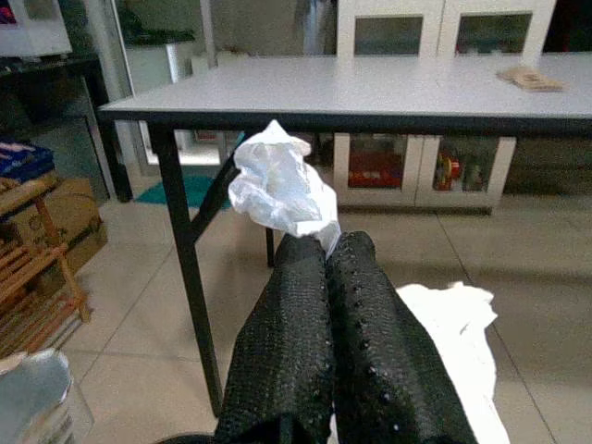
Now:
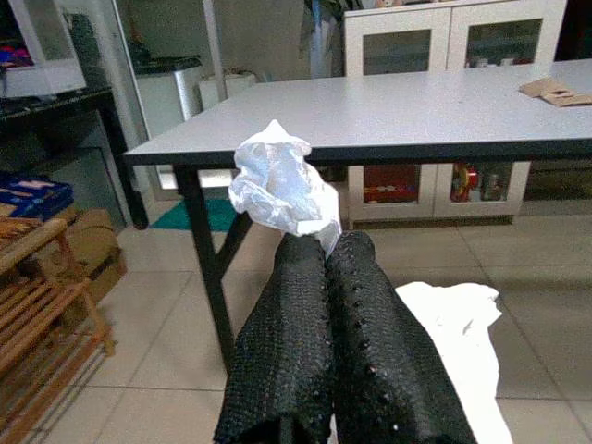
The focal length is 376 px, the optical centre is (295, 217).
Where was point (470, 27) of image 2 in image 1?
[462, 15]
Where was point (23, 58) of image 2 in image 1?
[5, 16]
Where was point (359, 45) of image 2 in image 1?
[351, 27]
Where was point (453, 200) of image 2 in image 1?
[436, 189]
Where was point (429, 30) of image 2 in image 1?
[421, 17]
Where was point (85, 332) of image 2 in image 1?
[61, 298]
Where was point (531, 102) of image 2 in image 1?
[507, 85]
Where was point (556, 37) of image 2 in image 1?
[544, 31]
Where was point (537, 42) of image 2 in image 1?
[526, 34]
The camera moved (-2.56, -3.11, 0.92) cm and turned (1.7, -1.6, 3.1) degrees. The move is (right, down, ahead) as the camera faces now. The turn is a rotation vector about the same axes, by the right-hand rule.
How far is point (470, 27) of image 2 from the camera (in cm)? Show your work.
In image 1: (462, 15)
Lens distortion: small
With the camera's turn undone = (462, 15) rotated by (-1.7, 1.6, -3.1) degrees = (461, 18)
Shift in x = 461 - 470 = -9 px, too small to triangulate
Depth by eye ~ 128.4 cm
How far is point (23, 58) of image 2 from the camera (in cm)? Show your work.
In image 1: (5, 16)
Lens distortion: small
With the camera's turn undone = (5, 16) rotated by (-1.7, 1.6, -3.1) degrees = (16, 49)
Shift in y = 49 - 58 = -9 px, too small to triangulate
Depth by eye ~ 123.8 cm
